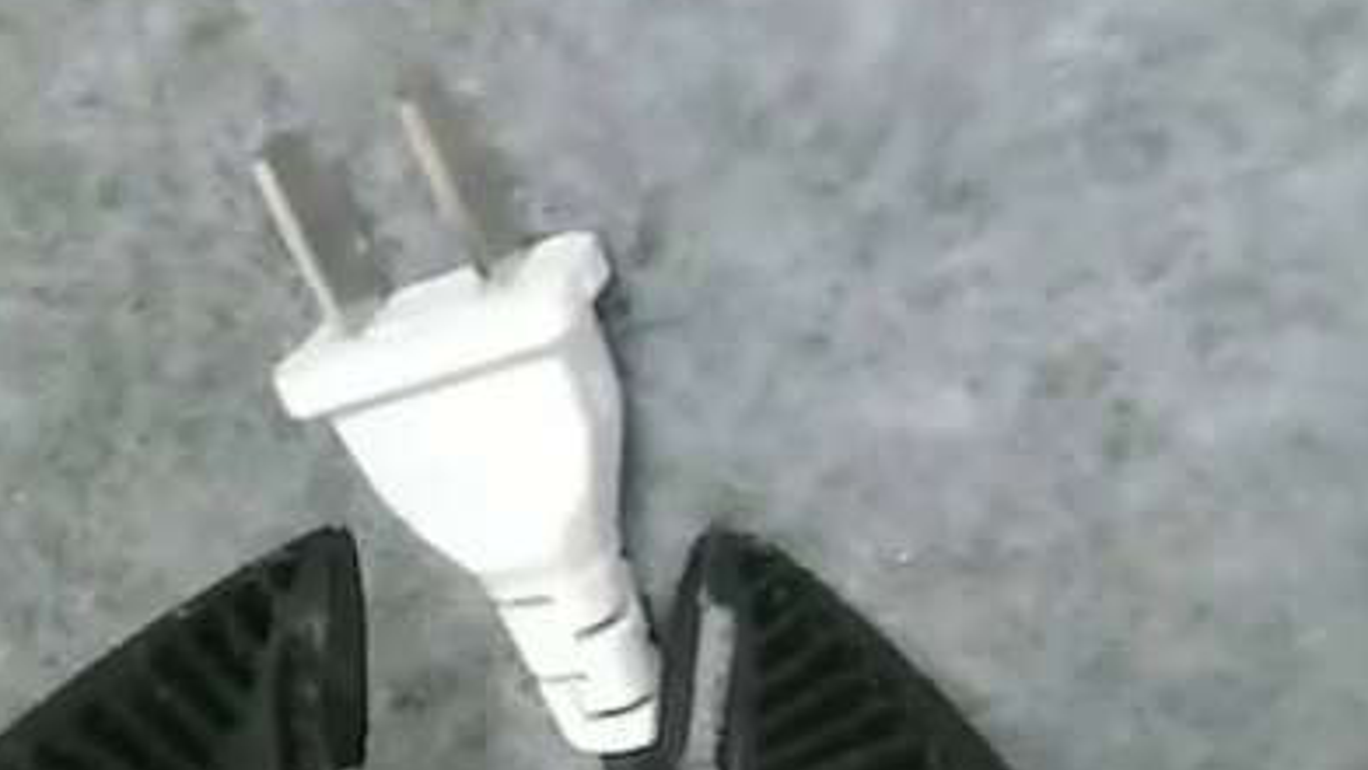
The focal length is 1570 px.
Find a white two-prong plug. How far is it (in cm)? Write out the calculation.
Pixel: (467, 383)
Opposite edges: (345, 441), (620, 407)
Span in the image = sqrt((620 - 345)**2 + (441 - 407)**2) = 277 px
Physical span ~ 2.1 cm
Distance = focal length * physical span / span in the image = 1570 * 2.1 / 277 = 11.9 cm
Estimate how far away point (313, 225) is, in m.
0.121
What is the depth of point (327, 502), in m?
0.127
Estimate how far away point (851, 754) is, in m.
0.094
